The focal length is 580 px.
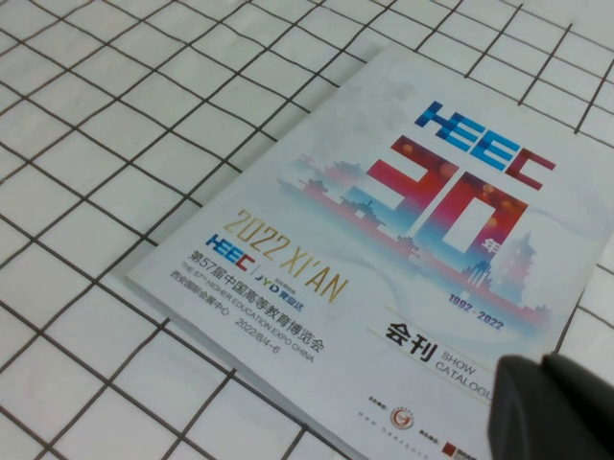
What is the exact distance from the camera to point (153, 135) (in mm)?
410

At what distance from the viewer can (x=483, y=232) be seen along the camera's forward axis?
1.245 feet

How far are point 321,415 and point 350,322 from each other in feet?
0.18

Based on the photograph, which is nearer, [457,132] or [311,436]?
[311,436]

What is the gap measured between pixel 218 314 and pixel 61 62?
24.9 centimetres

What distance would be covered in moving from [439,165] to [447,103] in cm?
6.6

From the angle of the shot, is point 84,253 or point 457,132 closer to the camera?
point 84,253

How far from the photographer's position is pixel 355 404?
306 mm

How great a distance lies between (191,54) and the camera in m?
0.46

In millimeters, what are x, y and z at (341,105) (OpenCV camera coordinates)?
(27, -102, 432)

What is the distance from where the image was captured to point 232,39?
1.579ft

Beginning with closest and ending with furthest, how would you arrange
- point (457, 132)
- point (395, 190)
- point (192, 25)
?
point (395, 190) → point (457, 132) → point (192, 25)

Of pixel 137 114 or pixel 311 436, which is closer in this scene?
pixel 311 436

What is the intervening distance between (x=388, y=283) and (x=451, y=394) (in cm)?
7.3

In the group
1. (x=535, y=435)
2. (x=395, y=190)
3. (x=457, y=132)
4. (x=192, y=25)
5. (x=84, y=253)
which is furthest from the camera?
(x=192, y=25)

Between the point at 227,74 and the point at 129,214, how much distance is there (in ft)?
0.50

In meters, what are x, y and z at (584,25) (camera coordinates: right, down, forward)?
(0.260, -0.202, 0.545)

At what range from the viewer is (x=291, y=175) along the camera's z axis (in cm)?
38.7

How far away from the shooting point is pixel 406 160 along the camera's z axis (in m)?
0.41

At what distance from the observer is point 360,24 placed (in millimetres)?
514

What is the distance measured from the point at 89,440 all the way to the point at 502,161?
0.32 metres

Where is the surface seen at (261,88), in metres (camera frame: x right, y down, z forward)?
(-0.034, -0.119, 0.451)

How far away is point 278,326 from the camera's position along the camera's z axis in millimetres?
327
